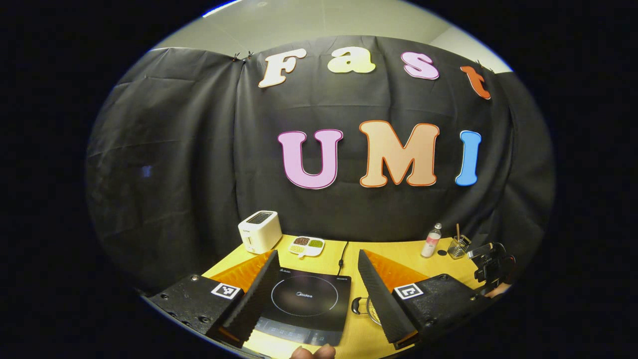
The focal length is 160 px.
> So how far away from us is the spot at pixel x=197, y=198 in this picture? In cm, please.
56.3 centimeters
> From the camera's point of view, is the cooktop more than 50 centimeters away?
no
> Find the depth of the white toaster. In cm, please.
50.6 centimeters
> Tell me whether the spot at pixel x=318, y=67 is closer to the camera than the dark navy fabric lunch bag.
no dark navy fabric lunch bag in this image
